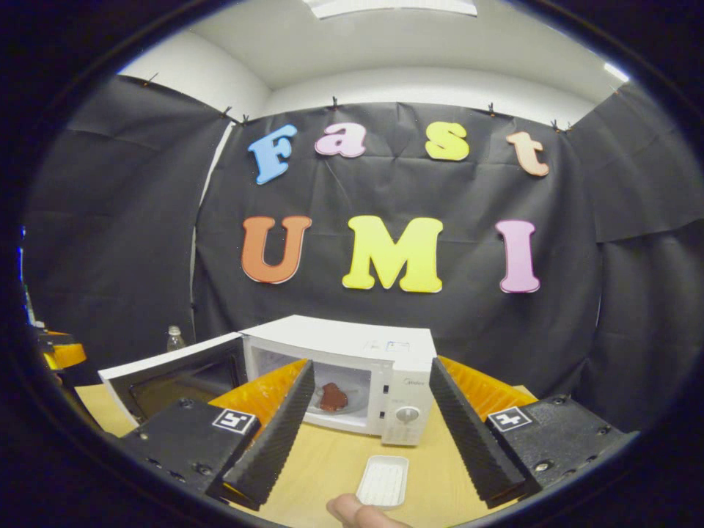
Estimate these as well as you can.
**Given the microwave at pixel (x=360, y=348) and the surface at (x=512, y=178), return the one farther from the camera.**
The surface at (x=512, y=178)

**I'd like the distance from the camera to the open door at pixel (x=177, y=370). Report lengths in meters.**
About 0.259 meters

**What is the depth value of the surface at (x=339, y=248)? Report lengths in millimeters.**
About 887 millimeters

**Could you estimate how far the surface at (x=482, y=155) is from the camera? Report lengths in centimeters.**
About 81.2 centimeters

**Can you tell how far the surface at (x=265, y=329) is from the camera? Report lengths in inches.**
About 20.5 inches

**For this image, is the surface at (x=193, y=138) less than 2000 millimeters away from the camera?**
Yep

